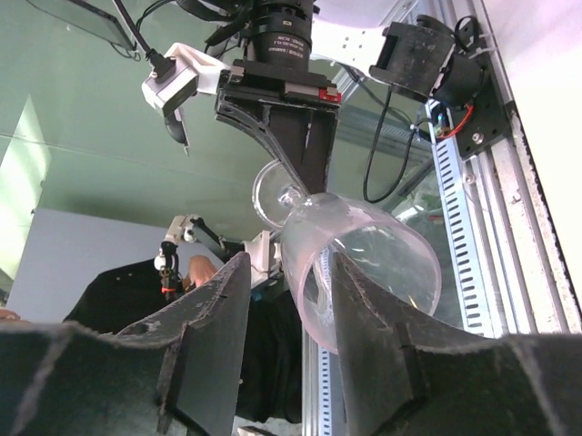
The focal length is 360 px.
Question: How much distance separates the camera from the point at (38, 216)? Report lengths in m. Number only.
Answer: 1.776

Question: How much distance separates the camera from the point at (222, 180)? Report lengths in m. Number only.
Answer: 1.744

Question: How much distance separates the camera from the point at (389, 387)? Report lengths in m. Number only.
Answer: 0.061

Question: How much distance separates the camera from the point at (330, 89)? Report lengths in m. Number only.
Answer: 0.291

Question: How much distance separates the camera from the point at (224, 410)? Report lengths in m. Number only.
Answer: 0.088

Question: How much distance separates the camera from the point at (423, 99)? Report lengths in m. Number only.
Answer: 0.439

